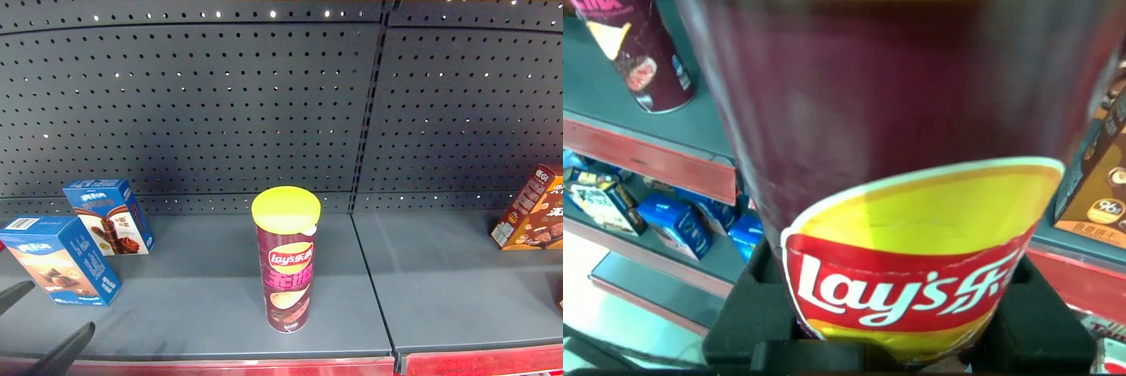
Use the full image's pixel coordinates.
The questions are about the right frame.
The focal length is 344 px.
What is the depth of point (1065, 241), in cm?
25.0
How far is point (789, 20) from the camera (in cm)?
3.8
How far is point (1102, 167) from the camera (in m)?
0.20
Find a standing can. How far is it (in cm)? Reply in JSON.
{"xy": [636, 53], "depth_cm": 32.8}
